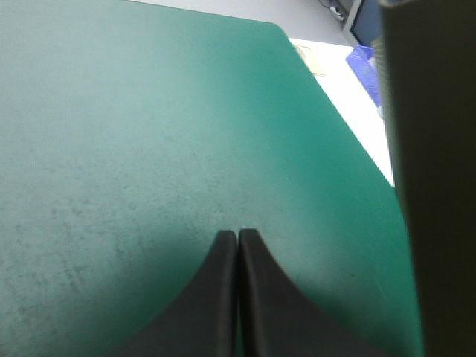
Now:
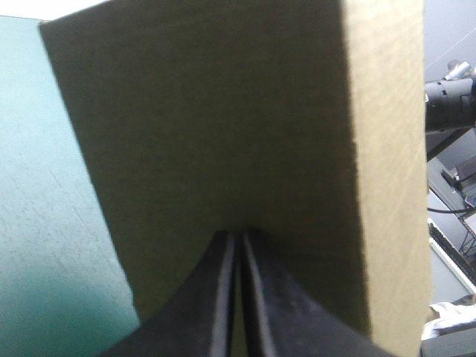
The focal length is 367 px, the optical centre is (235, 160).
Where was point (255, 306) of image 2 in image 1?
on the gripper
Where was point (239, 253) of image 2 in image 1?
on the gripper
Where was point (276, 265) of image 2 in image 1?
on the gripper
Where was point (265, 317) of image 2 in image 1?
on the gripper
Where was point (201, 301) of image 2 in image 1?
on the gripper
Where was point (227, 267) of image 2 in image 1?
on the gripper
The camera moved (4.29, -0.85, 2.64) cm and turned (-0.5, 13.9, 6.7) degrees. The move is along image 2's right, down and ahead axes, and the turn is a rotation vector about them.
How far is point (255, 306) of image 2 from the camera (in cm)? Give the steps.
Match in image 1: it moves with the camera, so can't triangulate
Estimated depth ≈ 7.8 cm
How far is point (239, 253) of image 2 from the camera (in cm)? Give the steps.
Match in image 1: it moves with the camera, so can't triangulate
Estimated depth ≈ 11.6 cm
